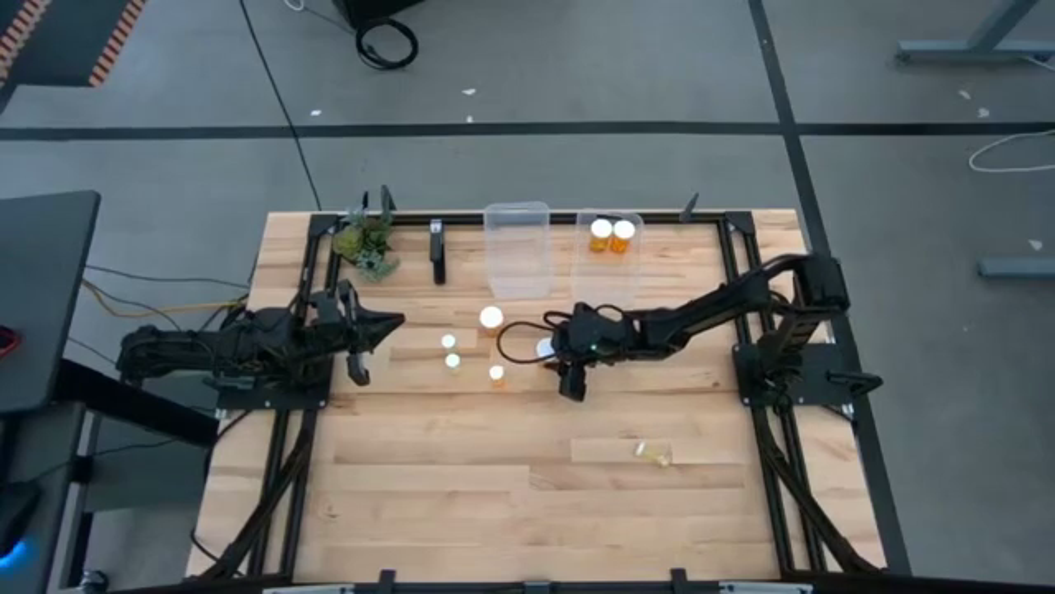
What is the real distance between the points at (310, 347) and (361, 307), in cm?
10.0
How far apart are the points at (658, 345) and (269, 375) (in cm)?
65.5
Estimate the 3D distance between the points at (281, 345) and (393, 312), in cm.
17.6
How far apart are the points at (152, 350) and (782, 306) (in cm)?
96.0
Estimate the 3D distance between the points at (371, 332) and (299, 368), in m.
0.182
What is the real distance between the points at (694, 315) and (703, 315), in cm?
1.6
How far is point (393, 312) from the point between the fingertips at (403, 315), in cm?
1.7
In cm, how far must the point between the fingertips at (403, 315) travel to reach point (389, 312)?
2.2
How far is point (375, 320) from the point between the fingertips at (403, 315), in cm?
4.9
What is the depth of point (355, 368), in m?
0.800
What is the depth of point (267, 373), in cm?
89.5
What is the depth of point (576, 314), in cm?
98.4
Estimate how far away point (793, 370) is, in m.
0.909
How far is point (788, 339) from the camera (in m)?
0.821
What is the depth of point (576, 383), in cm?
93.4
